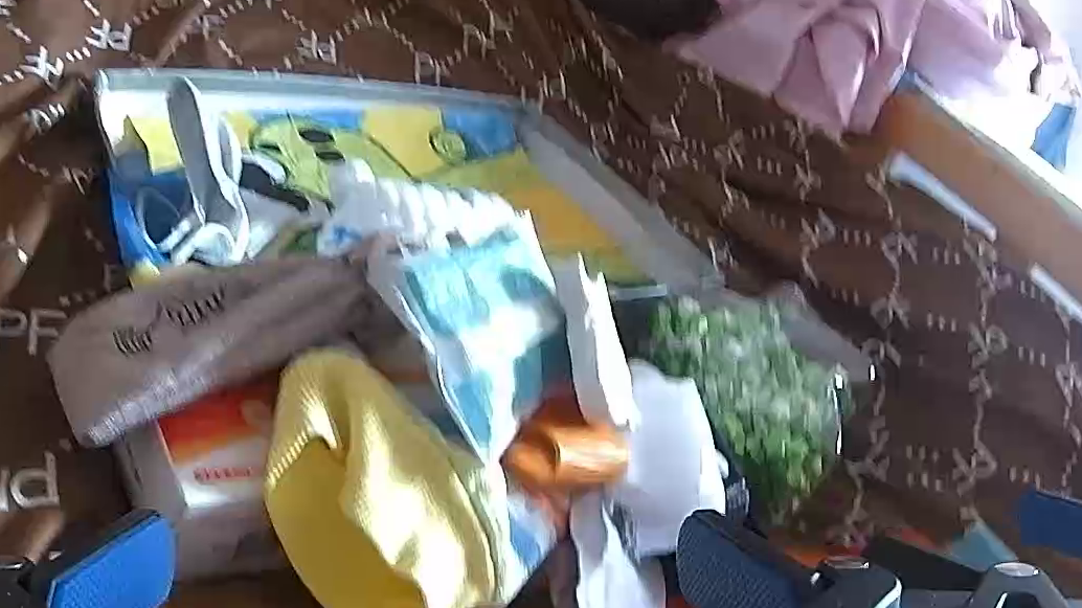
- estimated width of the yellow knit cloth: 64 millimetres
- the grey pouch depth from viewpoint: 245 millimetres
